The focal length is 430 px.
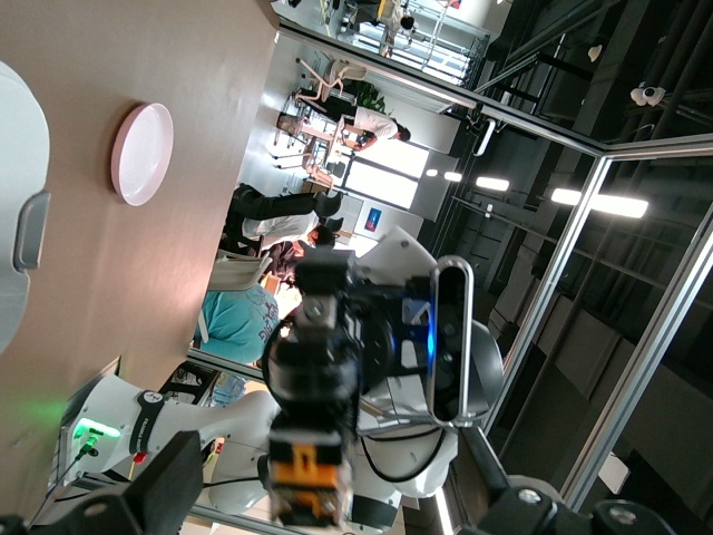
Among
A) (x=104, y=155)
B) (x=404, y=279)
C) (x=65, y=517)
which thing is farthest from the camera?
(x=104, y=155)

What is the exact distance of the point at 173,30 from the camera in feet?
2.376

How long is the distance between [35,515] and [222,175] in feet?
2.875

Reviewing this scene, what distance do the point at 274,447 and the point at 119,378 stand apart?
85.9 cm

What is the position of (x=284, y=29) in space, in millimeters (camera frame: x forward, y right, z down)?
(1291, -228, -732)

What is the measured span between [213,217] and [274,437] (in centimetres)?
118.2

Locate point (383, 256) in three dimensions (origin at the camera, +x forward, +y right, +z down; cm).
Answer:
(31.5, 1.7, -1.1)

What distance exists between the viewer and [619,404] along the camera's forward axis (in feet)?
3.286

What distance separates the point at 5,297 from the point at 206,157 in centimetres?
81.8

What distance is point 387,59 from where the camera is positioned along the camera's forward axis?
4.374 ft

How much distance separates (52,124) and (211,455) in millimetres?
636

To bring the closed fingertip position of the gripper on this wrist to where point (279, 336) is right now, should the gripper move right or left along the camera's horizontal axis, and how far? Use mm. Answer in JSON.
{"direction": "left", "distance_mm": 31}

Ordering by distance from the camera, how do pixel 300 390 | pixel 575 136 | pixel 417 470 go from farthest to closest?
pixel 575 136 → pixel 417 470 → pixel 300 390

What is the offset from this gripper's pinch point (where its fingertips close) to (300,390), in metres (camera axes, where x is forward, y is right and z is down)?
(0.036, -0.018, -0.007)

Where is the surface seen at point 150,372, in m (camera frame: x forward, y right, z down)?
(1.182, -0.577, 0.277)

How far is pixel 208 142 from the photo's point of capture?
105.2 cm

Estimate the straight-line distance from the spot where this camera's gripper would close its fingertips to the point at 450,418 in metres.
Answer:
0.122

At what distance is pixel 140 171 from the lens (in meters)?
0.756

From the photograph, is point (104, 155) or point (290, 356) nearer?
point (290, 356)

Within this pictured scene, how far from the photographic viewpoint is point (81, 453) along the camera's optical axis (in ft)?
2.696

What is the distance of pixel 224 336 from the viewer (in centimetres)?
192.0

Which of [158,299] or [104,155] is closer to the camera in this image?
[104,155]

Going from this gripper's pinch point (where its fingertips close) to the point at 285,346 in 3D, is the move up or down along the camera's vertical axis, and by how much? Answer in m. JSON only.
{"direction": "up", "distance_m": 0.028}

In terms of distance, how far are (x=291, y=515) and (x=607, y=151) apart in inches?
58.65

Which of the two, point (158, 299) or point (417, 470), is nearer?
point (417, 470)

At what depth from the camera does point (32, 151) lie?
0.302 m

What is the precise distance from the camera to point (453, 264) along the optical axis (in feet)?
0.821
